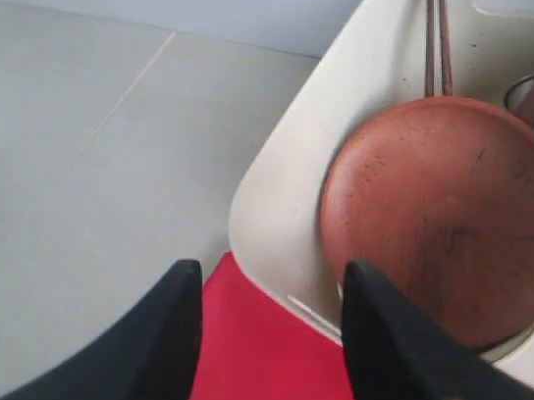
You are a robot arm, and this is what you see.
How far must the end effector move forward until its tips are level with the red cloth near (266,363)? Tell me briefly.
About 19.4 cm along the axis.
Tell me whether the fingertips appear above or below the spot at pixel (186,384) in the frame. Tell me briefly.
The fingertips appear above the spot at pixel (186,384) in the frame.
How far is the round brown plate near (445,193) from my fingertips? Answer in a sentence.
That's about 20.5 cm.
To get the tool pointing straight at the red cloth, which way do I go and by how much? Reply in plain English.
0.2 cm left and 20.2 cm down to line up with the red cloth.
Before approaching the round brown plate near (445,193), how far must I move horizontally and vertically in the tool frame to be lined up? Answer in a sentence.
The alignment correction needed for the round brown plate near (445,193) in the tool frame is 10.7 cm right and 4.9 cm down.
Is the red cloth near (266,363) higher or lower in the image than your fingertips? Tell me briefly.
The red cloth near (266,363) is lower in the image.
